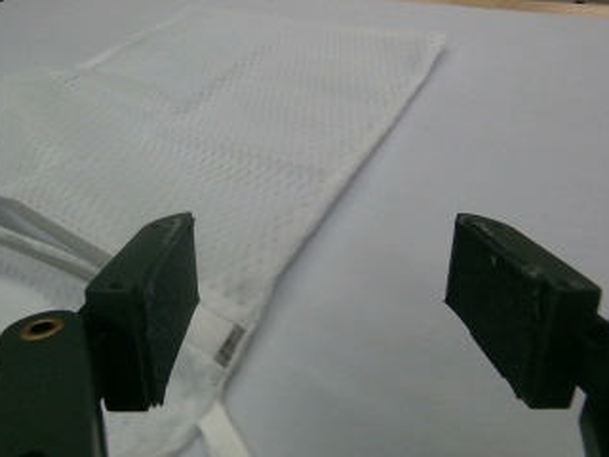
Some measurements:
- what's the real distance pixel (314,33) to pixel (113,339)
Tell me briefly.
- My estimate is 363 mm.
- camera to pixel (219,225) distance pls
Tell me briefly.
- It's about 215 mm away.
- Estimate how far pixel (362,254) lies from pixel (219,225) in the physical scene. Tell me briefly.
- Approximately 75 mm.
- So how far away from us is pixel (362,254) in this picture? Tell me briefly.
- Roughly 196 mm from the viewpoint.
